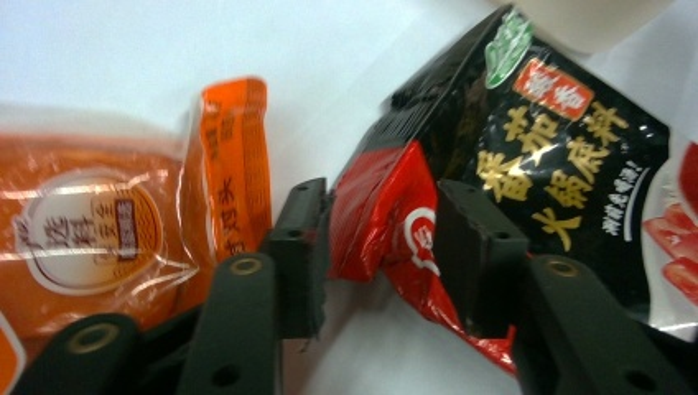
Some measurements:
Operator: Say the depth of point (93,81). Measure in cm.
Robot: From the viewpoint of this photo, point (93,81) is 13.9 cm away.
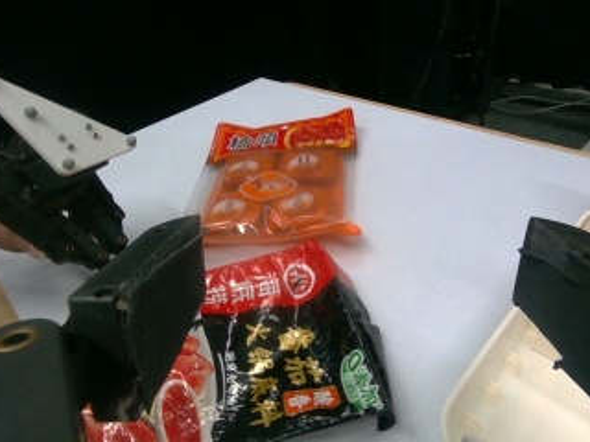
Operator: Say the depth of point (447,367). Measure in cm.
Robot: From the viewpoint of this photo, point (447,367) is 25.3 cm away.
